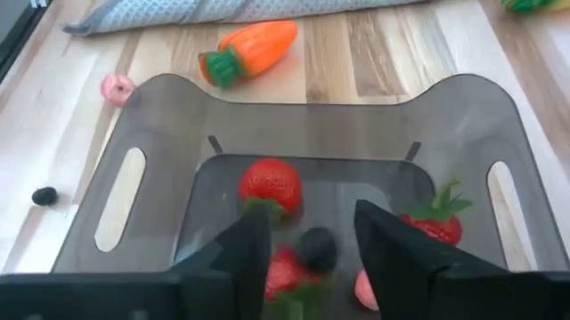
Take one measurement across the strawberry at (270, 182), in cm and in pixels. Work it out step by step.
Physical size: about 3.8 cm
Opposite edges: (243, 174), (301, 191)
Apparent size = sqrt((301 - 243)^2 + (191 - 174)^2) = 60 px
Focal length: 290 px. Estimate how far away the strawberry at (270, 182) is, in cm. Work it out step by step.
Depth = focal length * physical size / apparent size = 290 * 3.8 / 60 = 18.4 cm
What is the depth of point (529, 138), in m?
0.21
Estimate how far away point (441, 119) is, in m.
0.17
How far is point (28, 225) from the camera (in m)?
0.22
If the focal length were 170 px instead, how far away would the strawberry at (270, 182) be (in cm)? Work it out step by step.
Depth = focal length * physical size / apparent size = 170 * 3.8 / 60 = 10.8 cm
